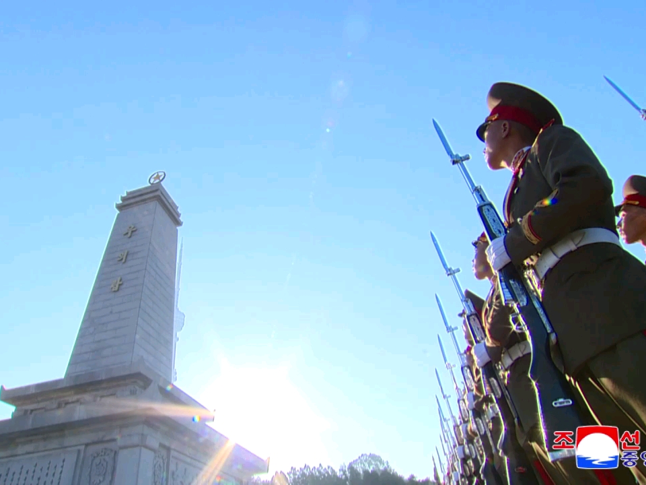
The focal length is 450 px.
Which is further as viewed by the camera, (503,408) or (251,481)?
(251,481)

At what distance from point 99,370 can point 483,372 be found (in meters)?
5.52

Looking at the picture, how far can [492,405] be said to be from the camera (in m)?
4.64

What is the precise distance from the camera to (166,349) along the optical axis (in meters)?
9.39

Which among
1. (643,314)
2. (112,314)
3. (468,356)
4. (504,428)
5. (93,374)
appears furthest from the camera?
(112,314)

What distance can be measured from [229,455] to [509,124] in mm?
6946

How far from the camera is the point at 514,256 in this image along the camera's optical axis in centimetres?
212

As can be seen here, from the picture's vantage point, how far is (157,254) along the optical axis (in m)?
10.2

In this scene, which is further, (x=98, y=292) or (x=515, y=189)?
(x=98, y=292)

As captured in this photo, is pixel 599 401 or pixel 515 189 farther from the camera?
pixel 515 189

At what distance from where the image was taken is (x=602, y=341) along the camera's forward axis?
1.75 meters

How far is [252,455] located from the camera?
8134 millimetres

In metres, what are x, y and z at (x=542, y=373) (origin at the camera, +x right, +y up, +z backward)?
(0.87, -0.53, -1.90)

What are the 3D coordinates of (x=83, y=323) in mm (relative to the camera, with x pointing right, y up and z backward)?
(-4793, -1622, -8739)

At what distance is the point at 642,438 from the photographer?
1.75 meters

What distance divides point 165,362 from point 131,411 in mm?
3819

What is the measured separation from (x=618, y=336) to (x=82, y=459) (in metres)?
6.17

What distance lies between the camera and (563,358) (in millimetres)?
1908

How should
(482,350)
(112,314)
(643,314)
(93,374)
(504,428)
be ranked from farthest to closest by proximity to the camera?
(112,314) > (93,374) > (482,350) > (504,428) > (643,314)

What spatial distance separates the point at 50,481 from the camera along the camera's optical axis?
5554mm

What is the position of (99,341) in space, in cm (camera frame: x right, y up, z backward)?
(-425, -189, -833)

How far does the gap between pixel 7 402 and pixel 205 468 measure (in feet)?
11.3

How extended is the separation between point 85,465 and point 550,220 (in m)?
6.06
